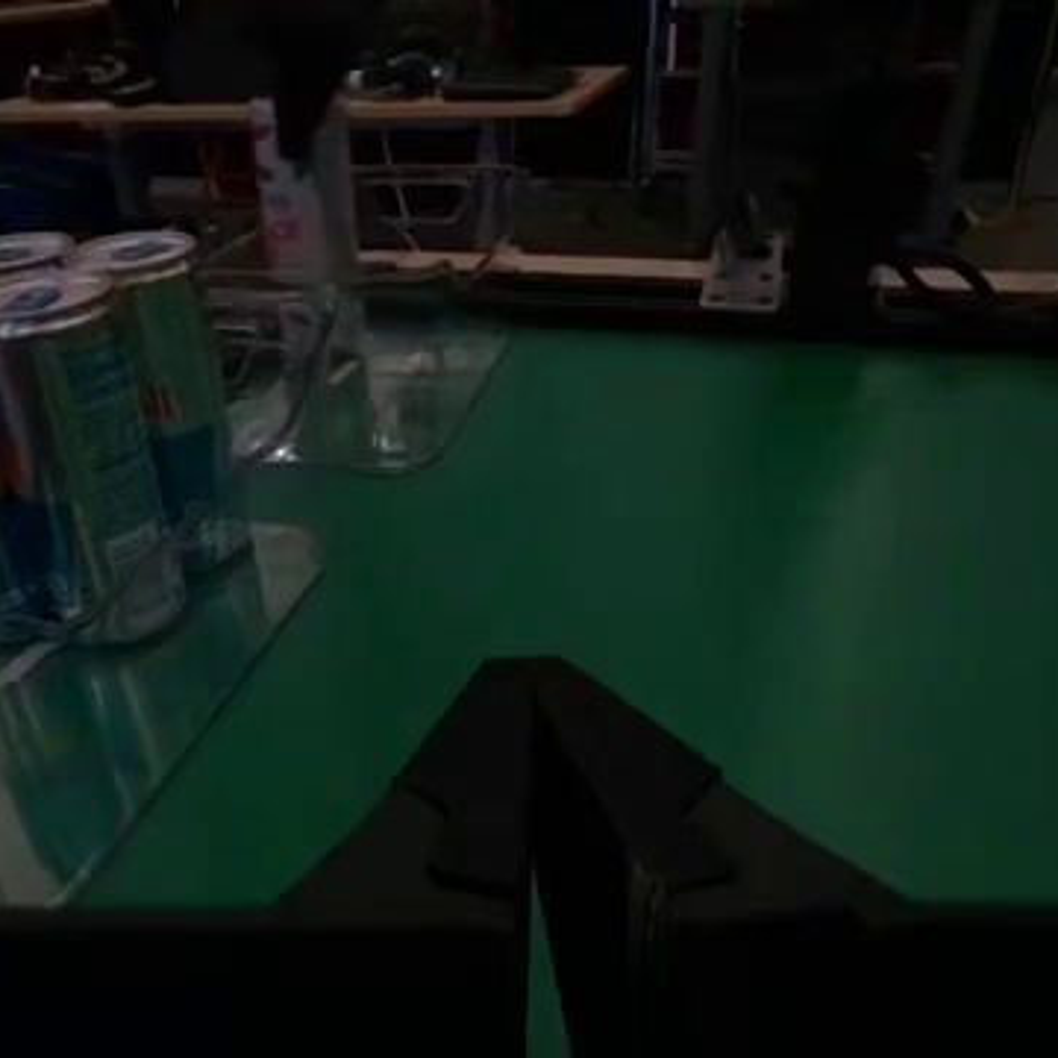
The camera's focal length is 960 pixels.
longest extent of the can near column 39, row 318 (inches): 5.6
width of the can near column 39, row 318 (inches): 1.8
